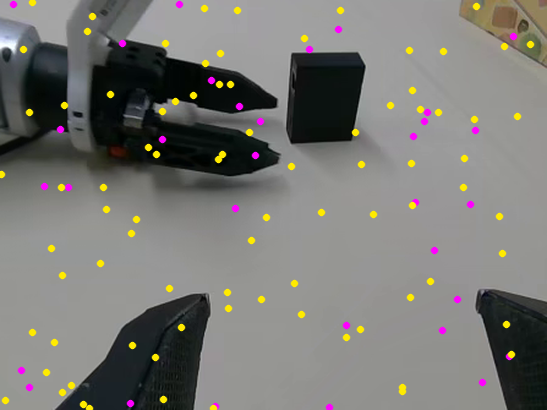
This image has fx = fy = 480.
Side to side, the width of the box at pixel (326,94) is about 46 mm.
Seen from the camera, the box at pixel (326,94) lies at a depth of 302 mm.
